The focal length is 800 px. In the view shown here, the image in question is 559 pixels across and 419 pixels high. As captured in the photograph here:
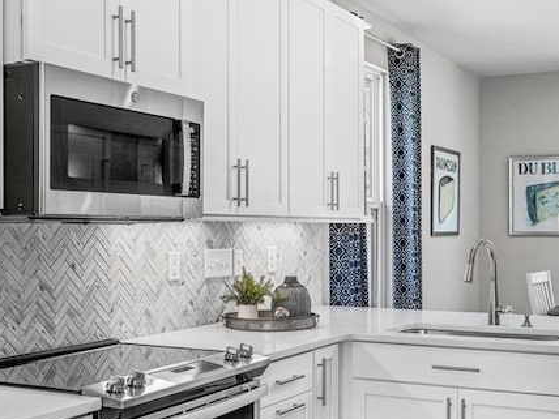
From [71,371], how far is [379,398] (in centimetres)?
134

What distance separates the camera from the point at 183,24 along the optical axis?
2.65m

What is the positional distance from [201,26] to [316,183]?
98 centimetres

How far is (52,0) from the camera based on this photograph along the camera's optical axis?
2.16 meters

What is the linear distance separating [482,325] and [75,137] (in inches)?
78.3

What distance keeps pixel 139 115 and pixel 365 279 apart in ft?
7.70

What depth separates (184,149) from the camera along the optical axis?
8.33 feet

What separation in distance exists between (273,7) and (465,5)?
6.59 ft

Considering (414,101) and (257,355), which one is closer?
(257,355)

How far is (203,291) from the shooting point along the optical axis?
3.36m

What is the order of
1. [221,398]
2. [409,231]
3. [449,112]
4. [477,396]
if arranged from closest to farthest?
[221,398], [477,396], [409,231], [449,112]

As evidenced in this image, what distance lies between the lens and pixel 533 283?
5611 mm

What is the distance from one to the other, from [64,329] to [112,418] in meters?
0.77

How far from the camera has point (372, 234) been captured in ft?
16.8

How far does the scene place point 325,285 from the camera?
14.1 ft

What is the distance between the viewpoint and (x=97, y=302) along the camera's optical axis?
279 centimetres

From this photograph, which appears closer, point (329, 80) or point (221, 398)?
point (221, 398)

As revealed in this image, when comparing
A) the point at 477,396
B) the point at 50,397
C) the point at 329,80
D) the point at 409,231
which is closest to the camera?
the point at 50,397

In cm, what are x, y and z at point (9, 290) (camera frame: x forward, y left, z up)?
(247, 82, -25)

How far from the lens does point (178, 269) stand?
3196mm

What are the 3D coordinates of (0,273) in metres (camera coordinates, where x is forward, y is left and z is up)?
(2.44, 0.83, -0.19)

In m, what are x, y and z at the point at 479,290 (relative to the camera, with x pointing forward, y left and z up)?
(6.93, -1.75, -0.71)

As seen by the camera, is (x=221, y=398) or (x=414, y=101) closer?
(x=221, y=398)
